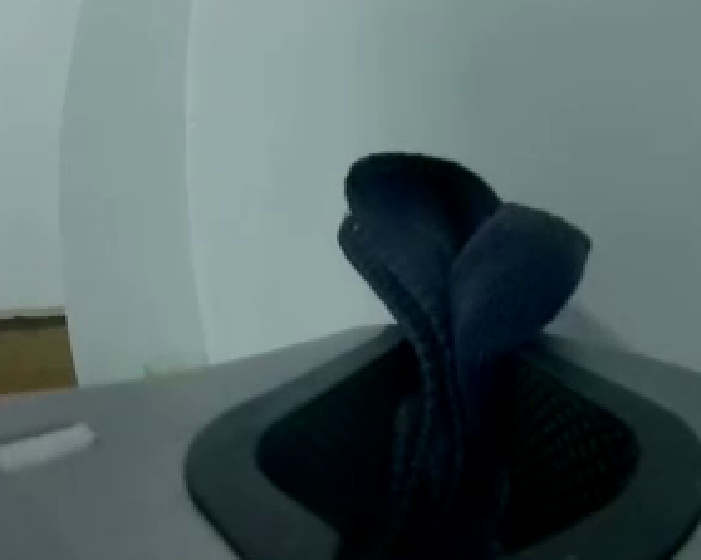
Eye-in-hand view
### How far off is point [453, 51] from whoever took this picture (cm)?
about 14.3 centimetres

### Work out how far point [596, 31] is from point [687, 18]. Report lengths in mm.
about 32 millimetres

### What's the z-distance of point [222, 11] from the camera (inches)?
about 16.6 inches

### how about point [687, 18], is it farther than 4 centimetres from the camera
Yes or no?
yes

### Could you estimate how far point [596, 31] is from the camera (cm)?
about 8.9 centimetres

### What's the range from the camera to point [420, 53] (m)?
about 0.160 metres

